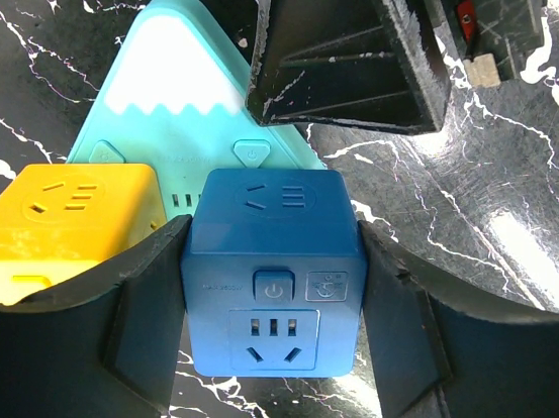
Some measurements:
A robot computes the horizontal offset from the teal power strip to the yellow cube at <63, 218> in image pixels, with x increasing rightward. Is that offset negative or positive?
negative

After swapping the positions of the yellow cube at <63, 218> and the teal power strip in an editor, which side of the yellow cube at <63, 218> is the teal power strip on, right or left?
left

